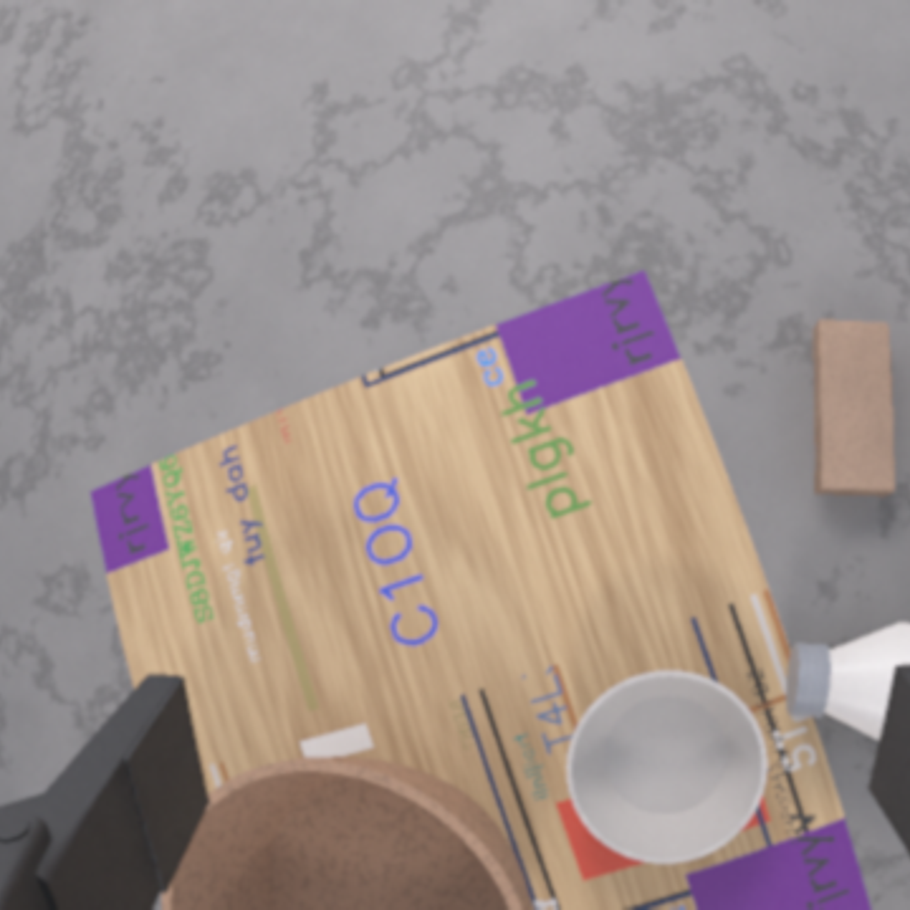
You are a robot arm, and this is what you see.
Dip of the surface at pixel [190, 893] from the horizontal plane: 83 deg
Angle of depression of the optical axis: 73 deg
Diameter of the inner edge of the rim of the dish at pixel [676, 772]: 7.7cm
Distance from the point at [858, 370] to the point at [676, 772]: 19.4cm
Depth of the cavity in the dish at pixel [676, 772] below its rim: 3.0cm
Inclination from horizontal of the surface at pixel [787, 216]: 0 deg
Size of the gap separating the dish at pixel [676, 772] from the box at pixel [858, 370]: 9.4cm
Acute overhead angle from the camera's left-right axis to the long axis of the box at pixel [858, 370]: 86 deg
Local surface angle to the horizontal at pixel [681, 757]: 0 deg
